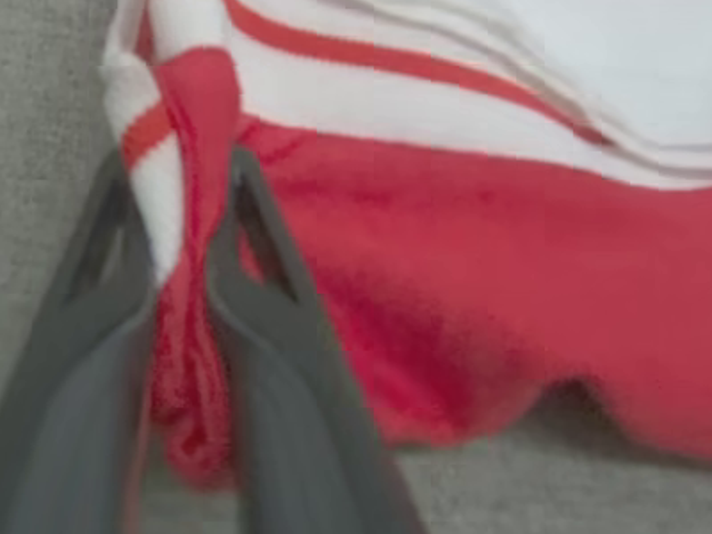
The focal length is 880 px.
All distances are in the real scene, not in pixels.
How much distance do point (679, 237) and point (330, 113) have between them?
2.51 inches

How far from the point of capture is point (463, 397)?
12.6cm

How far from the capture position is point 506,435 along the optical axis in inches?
5.27

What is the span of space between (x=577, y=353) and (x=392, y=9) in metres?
0.055

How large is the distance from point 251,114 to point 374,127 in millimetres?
19

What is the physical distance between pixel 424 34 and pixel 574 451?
64 mm

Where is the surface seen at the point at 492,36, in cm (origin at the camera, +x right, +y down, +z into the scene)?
(2.1, -3.6, 13.6)

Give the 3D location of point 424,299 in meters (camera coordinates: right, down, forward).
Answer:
(0.009, 0.004, 0.122)

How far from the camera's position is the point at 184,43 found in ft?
0.343

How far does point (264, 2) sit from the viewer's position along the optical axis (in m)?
0.120

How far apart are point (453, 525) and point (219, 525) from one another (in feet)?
0.103

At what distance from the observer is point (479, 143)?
13.2 cm

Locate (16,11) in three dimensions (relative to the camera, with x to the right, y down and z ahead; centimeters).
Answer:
(-5.6, -4.2, 13.5)

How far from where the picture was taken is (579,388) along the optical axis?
144 millimetres

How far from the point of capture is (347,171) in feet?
0.405

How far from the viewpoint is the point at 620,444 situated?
14.0 cm

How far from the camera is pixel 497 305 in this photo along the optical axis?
0.417 ft
